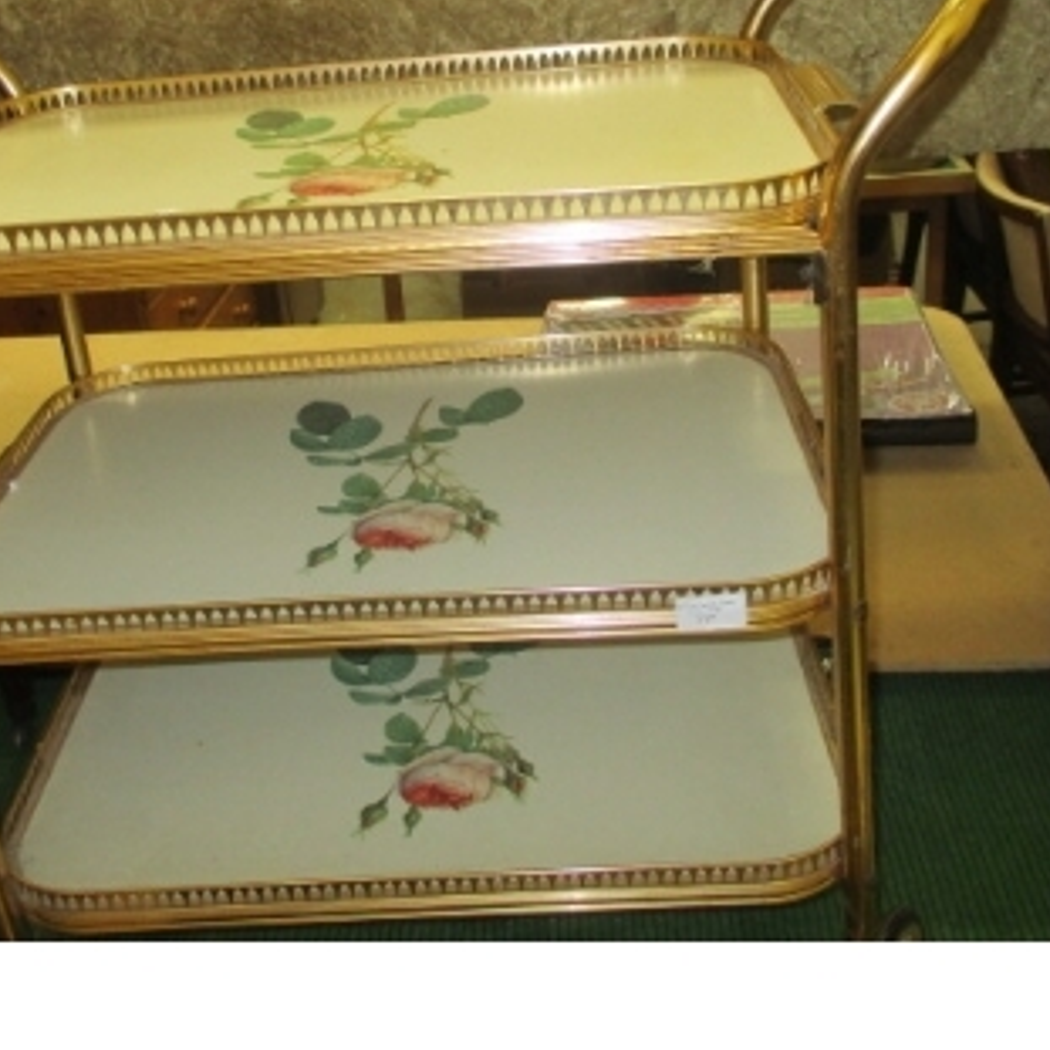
**What length does the bottom tray at (433, 784) have (cm)? Leave out the unit.**
57.5

**Report the point-to-point distance between the bottom tray at (433, 784) and the cream tray at (349, 170). (Unit: cm) Leave out the unit.**
46.9

**Of the bottom tray at (433, 784) and the cream tray at (349, 170), which sits deeper in the scene?**
bottom tray

